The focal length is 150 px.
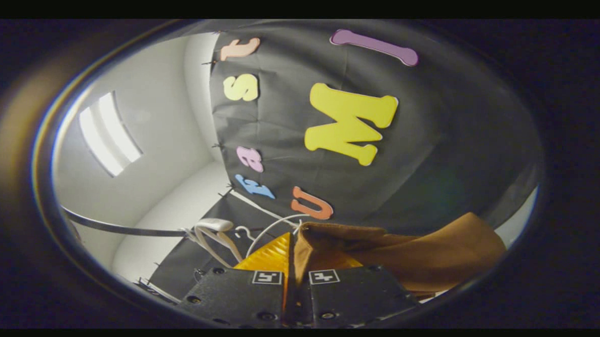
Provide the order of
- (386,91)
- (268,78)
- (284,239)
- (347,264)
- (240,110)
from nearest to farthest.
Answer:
(347,264) < (284,239) < (386,91) < (268,78) < (240,110)

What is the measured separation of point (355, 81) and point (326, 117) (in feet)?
0.60

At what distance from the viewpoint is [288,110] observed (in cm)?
53.7

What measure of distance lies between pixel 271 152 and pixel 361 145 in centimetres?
42.6

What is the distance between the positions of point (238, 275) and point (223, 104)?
83.4 centimetres

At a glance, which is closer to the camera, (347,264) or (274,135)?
(347,264)

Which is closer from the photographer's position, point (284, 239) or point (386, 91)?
point (284, 239)

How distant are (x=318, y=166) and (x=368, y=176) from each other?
0.724ft

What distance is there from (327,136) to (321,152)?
0.292 feet

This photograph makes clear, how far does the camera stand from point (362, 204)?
0.67 meters

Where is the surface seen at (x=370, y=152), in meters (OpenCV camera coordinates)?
(0.250, -0.072, 0.498)

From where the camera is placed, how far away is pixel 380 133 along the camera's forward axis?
0.43 metres

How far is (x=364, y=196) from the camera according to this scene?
0.63 meters

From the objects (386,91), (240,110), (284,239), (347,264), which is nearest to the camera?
(347,264)

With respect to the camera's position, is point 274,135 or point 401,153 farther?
point 274,135

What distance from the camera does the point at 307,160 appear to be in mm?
672

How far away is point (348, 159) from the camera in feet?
1.87

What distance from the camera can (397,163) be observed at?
0.47 meters

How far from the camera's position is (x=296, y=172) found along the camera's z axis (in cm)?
74.8

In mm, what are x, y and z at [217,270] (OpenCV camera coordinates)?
(-48, 65, 57)

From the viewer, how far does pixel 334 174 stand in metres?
0.65

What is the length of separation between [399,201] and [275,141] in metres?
0.62

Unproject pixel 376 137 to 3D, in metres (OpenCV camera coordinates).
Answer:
(0.253, -0.122, 0.448)
